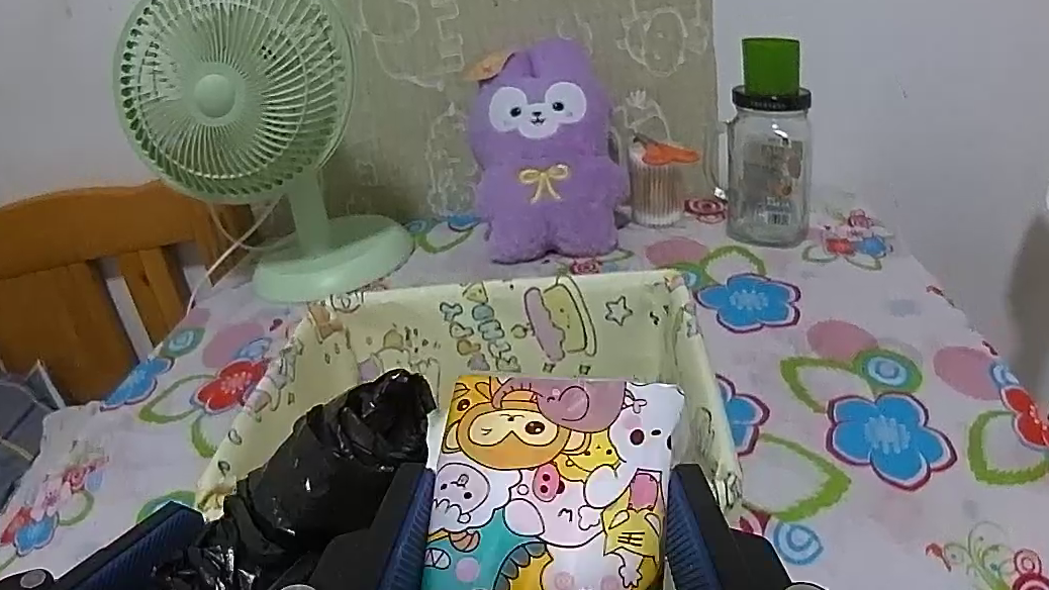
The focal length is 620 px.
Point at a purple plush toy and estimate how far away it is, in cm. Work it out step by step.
Position in the image: (551, 189)
Endpoints: (475, 155), (607, 144)
Size in pixels = √((607 − 475)² + (155 − 144)²) = 132 px
Actual size ≈ 12.3 cm
Depth = focal length × actual size ÷ size in pixels = 620 × 12.3 ÷ 132 = 57.8 cm
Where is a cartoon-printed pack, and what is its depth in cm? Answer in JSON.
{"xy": [540, 586], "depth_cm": 10.0}
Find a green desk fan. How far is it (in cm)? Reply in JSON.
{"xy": [236, 48], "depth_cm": 39.7}
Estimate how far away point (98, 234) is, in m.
0.690
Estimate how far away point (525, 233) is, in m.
0.550
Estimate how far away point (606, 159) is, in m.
0.557
